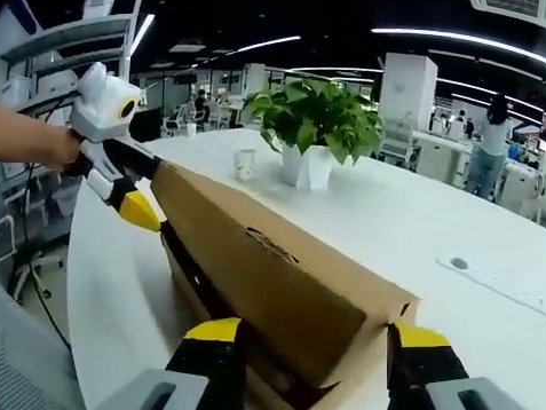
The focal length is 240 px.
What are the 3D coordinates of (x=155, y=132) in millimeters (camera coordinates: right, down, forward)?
(-1325, -785, 2358)

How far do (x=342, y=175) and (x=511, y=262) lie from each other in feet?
1.983

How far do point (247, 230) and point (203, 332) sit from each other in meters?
0.059

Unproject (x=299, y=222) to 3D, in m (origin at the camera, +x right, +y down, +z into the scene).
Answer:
(0.055, 0.037, 0.500)

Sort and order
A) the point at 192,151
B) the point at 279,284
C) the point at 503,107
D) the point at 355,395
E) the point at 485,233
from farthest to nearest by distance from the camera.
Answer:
the point at 503,107 → the point at 192,151 → the point at 485,233 → the point at 355,395 → the point at 279,284

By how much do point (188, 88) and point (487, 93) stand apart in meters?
8.107

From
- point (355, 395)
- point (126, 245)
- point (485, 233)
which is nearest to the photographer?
point (355, 395)

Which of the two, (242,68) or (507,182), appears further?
(242,68)

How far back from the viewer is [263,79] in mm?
5941

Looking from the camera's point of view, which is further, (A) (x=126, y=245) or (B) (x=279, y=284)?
(A) (x=126, y=245)

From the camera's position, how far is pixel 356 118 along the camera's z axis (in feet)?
1.856

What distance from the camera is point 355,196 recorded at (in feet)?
2.097

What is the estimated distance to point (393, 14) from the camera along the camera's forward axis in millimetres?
2562

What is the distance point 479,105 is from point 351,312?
710.3cm

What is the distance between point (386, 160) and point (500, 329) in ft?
10.690

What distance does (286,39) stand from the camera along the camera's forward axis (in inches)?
176.07

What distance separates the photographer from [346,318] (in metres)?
0.078

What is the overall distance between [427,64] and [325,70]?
2600mm

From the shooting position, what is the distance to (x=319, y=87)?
0.491 meters

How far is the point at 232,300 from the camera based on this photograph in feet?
0.391

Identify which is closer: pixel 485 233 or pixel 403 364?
pixel 403 364

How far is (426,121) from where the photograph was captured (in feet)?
14.147

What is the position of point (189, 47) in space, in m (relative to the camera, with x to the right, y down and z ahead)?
(-2.274, -3.872, 4.870)
